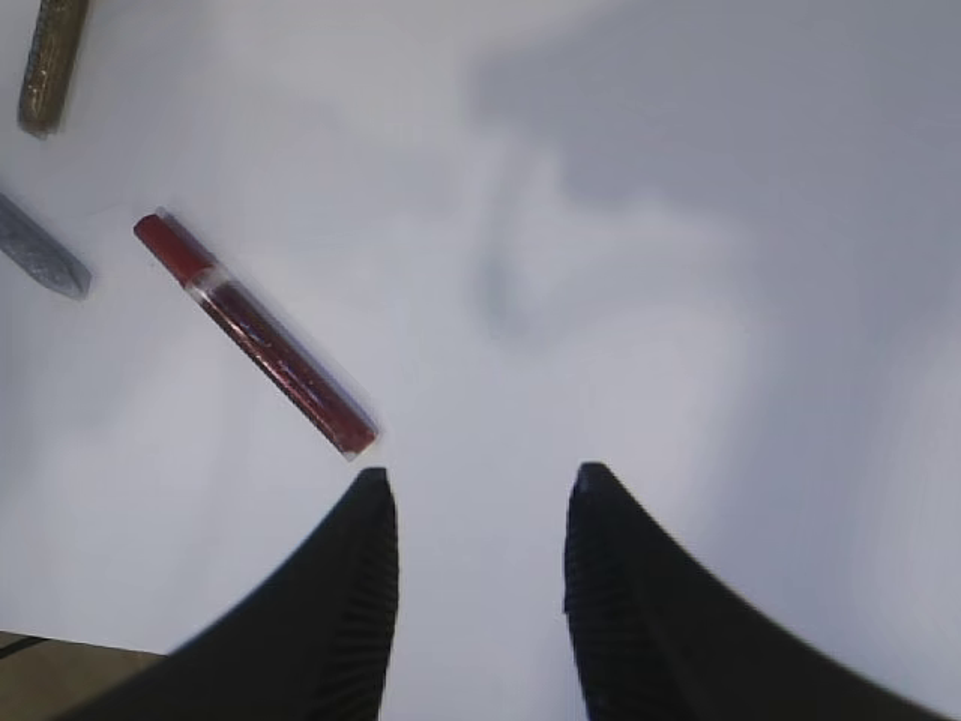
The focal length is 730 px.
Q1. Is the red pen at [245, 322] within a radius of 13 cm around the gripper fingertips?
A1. No

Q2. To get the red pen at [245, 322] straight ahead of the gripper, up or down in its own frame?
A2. Down

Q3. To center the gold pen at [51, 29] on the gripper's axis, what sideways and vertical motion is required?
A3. 16.7 cm left, then 6.1 cm up

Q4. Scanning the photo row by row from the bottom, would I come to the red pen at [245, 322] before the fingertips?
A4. No

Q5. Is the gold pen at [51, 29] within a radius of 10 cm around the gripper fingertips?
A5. No

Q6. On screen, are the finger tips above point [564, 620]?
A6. Yes

